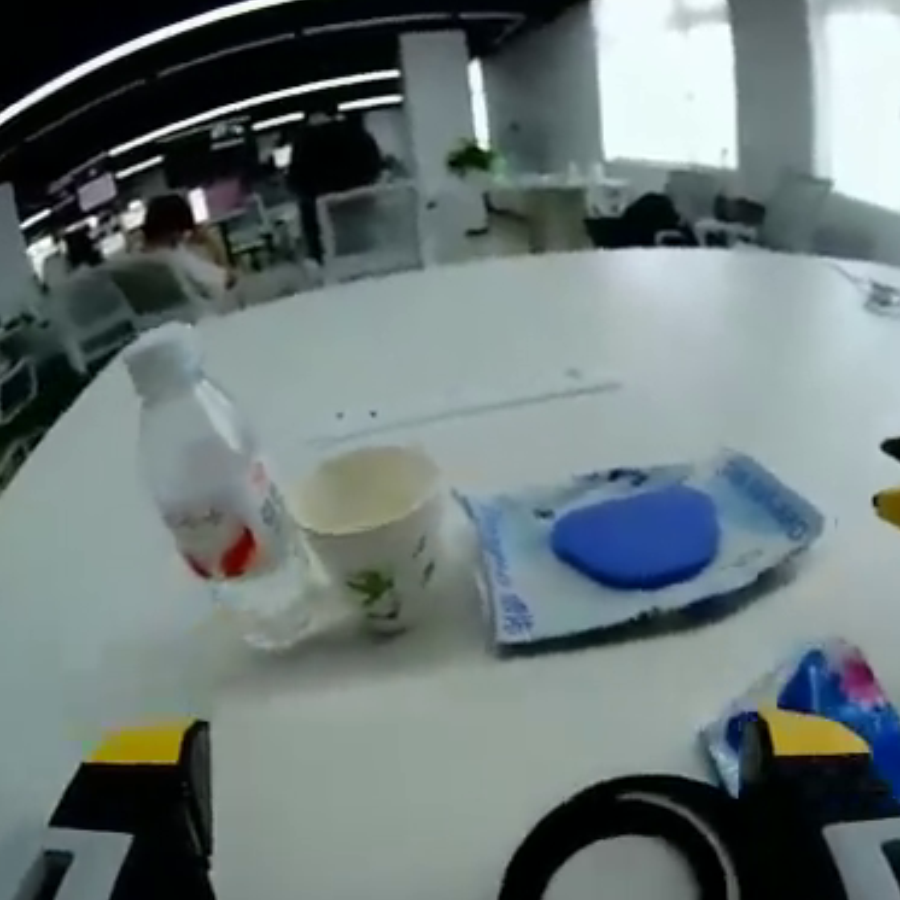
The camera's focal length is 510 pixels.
1. In Hebrew reading order, which of the paper cup or the blue disc would be read first?
the blue disc
2. Suppose the picture is shown in a mirror. Does the blue disc then appear on the left?
yes
3. Sweeping the paper cup closer to the blue-pad packet near (541, 599): fingers go on which side of the paper cup, right or left, in the camera view?
left
